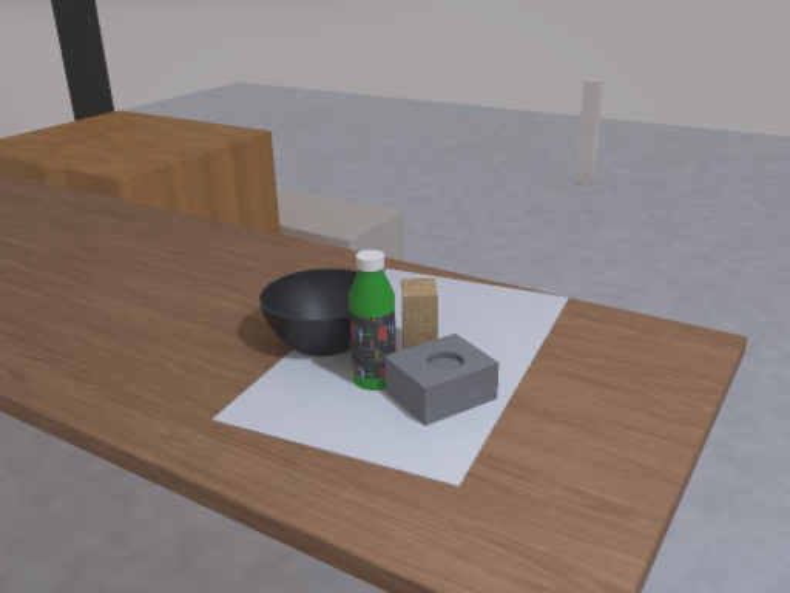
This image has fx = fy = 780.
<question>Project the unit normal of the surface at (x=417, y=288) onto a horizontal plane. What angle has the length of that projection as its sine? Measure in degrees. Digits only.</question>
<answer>1</answer>
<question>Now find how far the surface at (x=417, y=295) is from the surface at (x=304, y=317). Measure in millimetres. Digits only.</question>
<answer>210</answer>
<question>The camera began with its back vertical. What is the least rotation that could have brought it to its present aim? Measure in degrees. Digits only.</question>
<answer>25</answer>
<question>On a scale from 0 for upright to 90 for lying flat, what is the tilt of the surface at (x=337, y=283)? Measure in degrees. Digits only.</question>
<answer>16</answer>
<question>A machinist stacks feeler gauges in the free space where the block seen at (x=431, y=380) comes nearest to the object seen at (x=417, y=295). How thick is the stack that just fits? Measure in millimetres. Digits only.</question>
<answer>10</answer>
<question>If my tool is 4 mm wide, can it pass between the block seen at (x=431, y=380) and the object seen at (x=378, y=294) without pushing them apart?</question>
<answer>Yes.</answer>
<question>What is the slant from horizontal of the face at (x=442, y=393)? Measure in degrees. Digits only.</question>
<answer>90</answer>
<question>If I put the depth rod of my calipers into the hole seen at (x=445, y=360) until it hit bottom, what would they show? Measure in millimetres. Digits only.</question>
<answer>8</answer>
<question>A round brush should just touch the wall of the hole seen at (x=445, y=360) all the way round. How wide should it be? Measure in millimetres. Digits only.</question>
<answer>40</answer>
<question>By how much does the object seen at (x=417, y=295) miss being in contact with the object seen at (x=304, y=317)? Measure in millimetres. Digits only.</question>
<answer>27</answer>
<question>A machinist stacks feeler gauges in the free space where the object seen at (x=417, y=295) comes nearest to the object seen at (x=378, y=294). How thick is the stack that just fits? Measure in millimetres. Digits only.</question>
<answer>14</answer>
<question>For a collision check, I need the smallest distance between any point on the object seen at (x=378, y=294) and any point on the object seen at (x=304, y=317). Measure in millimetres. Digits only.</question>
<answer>19</answer>
